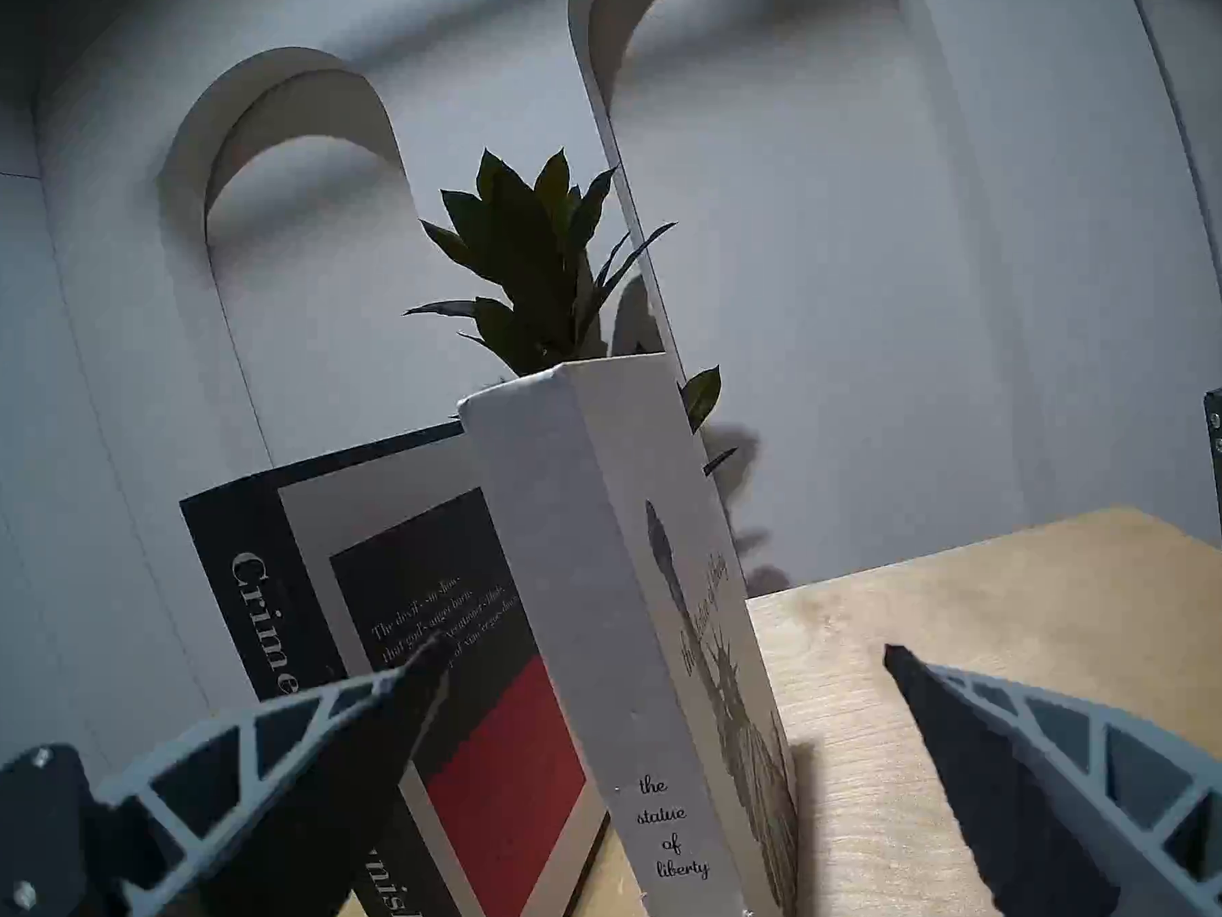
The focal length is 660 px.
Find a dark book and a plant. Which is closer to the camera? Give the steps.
Dark book: pixel (338, 558), depth: about 24.8 cm
Plant: pixel (519, 236), depth: about 124.1 cm
Depths: 24.8 < 124.1
Closer to the camera: dark book
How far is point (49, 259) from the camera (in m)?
1.642
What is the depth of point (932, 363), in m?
1.651
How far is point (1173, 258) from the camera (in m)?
1.359
